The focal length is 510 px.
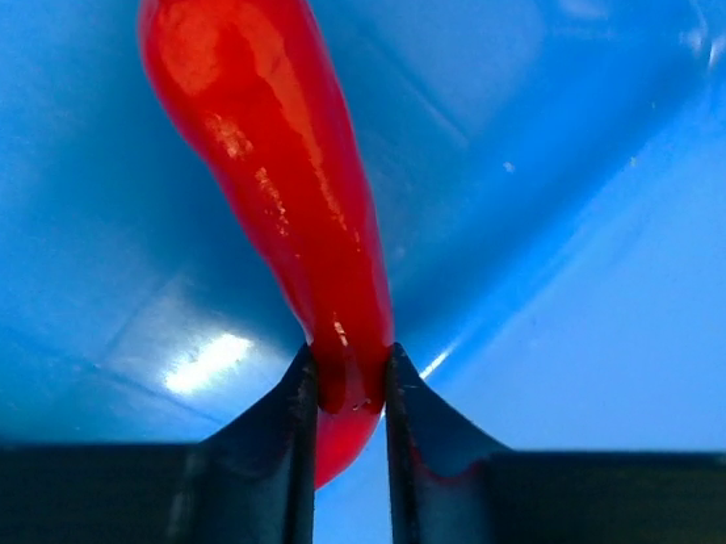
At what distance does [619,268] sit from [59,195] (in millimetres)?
160

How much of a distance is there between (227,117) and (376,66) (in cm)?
4.3

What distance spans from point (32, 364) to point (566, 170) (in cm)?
15.4

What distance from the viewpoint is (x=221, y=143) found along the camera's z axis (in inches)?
3.76

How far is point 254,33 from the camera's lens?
0.088 m

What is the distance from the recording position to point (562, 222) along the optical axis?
0.501 feet

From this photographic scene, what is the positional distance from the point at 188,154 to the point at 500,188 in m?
0.082

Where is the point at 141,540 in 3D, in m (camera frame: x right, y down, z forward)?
(-0.014, 0.017, 0.031)

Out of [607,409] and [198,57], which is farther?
[607,409]

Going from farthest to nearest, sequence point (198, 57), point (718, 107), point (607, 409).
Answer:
point (607, 409) > point (718, 107) > point (198, 57)

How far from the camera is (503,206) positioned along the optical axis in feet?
0.479

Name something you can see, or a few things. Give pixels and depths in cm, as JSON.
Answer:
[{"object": "blue tub", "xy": [594, 301], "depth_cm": 16.9}]

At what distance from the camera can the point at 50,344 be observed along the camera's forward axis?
0.131 metres

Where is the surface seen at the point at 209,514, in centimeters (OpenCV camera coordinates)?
(-1.3, 2.1, 4.3)

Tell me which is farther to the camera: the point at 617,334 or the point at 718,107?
the point at 617,334

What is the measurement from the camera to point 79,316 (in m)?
0.129

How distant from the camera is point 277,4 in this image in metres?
0.088

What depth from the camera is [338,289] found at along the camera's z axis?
0.114 metres
